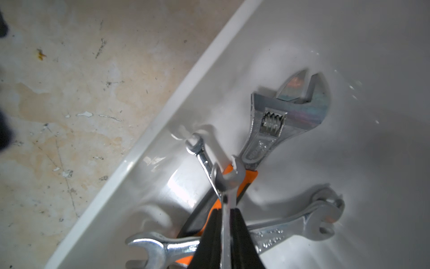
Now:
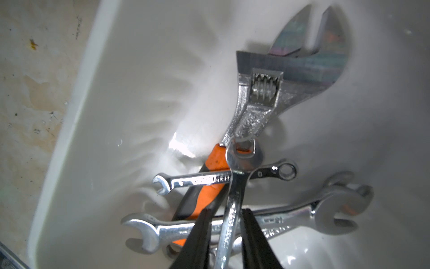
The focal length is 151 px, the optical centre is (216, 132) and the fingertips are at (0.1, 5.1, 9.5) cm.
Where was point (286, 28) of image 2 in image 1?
[289, 82]
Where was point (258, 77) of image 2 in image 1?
[268, 113]
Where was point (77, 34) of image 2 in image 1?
[98, 54]
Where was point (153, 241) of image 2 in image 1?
[159, 260]
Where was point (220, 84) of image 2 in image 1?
[234, 114]
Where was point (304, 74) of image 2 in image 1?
[300, 115]
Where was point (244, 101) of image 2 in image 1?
[255, 130]
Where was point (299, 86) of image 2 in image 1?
[297, 123]
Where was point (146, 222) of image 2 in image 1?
[155, 241]
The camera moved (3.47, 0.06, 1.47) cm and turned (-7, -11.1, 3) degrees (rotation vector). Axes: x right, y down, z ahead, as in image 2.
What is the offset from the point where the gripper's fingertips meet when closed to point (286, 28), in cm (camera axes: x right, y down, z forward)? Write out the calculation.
In image 1: (289, 82)
Lens distortion: small
Corrected for the turn = (289, 82) rotated by (7, 11.1, -3) degrees = (331, 47)
Disparity in x = 331 - 286 = 45 px
Pixels from centre = 331 - 216 = 115 px
Depth = (focal length · move right - pixels from centre · move ahead) / disparity = (151 · 3.47 - 115 · 1.47) / 45 = (523.97 - 169.05) / 45 = 354.92 / 45 = 7.9 cm
Right of the camera ≈ 3.6 cm
Down from the camera ≈ -5.1 cm
Offset = (right, down, depth) - fingertips = (3.6, -5.1, 7.9) - (0.1, 5.1, 9.5) = (3.5, -10.2, -1.6) cm
Would the fingertips close on that exact spot? no
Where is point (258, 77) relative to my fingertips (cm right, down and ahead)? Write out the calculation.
In image 1: (268, 113)
Lens distortion: small
Corrected for the turn = (268, 113) rotated by (7, 11.1, -3) degrees = (304, 87)
Disparity in x = 304 - 258 = 46 px
Pixels from centre = 304 - 216 = 88 px
Depth = (focal length · move right - pixels from centre · move ahead) / disparity = (151 · 3.47 - 88 · 1.47) / 46 = (523.97 - 129.36) / 46 = 394.61 / 46 = 8.6 cm
Right of the camera = (x - centre x) · depth / focal length = (258 - 216) · 8.6 / 151 = 2.4 cm
Down from the camera = (y - centre y) · depth / focal length = (77 - 132) · 8.6 / 151 = -3.1 cm
Offset = (right, down, depth) - fingertips = (2.4, -3.1, 8.6) - (0.1, 5.1, 9.5) = (2.3, -8.2, -0.9) cm
Would the fingertips close on that exact spot? no
